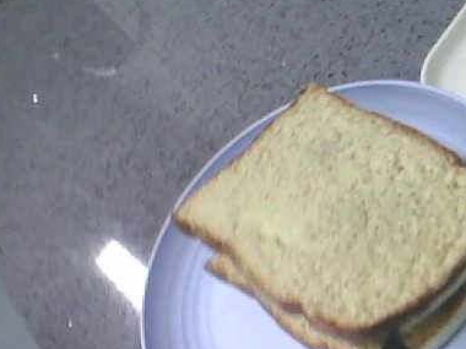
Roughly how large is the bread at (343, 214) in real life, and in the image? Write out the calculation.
Real size: about 10.4 cm
Edge pixels: (266, 302), (418, 132)
Apparent size = sqrt((418 - 266)^2 + (302 - 132)^2) = 228 px
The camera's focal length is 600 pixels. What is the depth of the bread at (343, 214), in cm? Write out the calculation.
Distance = focal length * real size / apparent size = 600 * 10.4 / 228 = 27.4 cm
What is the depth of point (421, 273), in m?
0.242
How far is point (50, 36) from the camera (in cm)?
72.0
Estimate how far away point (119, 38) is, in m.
0.608
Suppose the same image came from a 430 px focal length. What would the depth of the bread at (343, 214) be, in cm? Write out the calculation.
Distance = focal length * real size / apparent size = 430 * 10.4 / 228 = 19.6 cm
